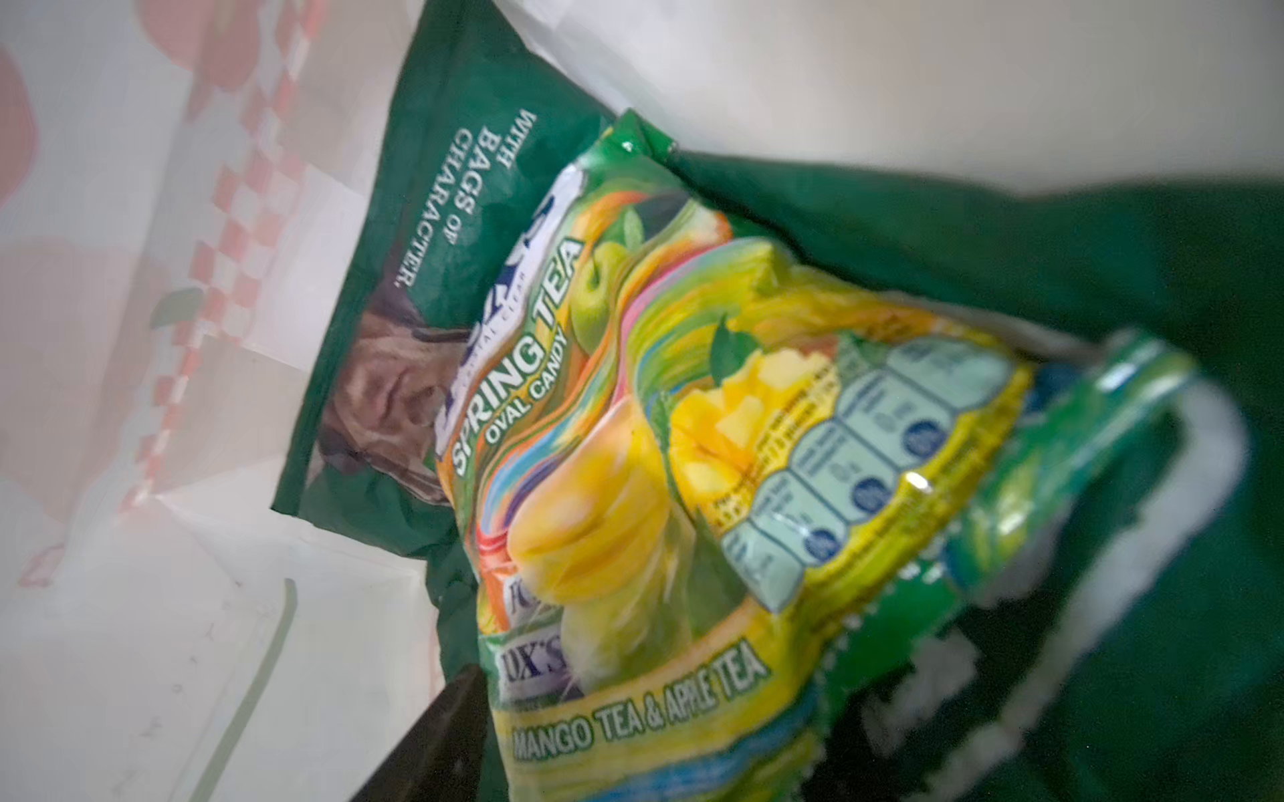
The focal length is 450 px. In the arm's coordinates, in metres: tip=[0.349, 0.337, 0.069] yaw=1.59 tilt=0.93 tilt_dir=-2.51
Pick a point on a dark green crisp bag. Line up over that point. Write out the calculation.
Dark green crisp bag: at (430, 229)
Spot straight below the gripper: (613, 689)
Error right in the image ≈ -0.046 m
Error up in the image ≈ 0.110 m
Image right, in the arm's axes = (cos(yaw), sin(yaw)) = (cos(1.59), sin(1.59)) = (-0.019, 1.000)
Image up, in the arm's axes = (-sin(yaw), cos(yaw)) = (-1.000, -0.019)
Move = error right × image right + error up × image up = -0.046 × (-0.019, 1.000) + 0.110 × (-1.000, -0.019) = (-0.109, -0.048) m
Target = tip + move = (0.349, 0.337) + (-0.109, -0.048) = (0.240, 0.289) m
Length of the move = √((-0.109)² + (-0.048)²) = 0.119 m
Lined up before the move (within 0.02 m)? 0.119 ≥ 0.02, so no
